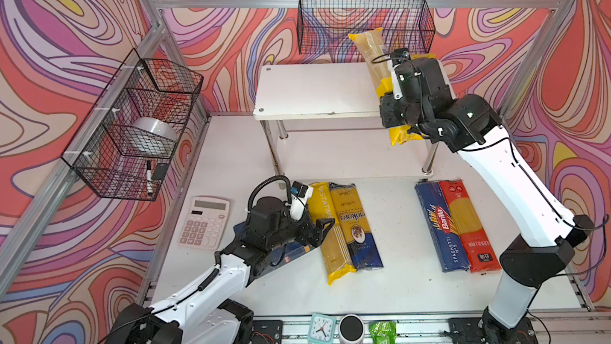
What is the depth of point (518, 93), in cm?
119.7
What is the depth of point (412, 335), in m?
0.765
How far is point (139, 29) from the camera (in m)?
0.882
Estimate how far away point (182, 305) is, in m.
0.466
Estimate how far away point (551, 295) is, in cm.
82.8
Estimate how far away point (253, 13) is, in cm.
97.6
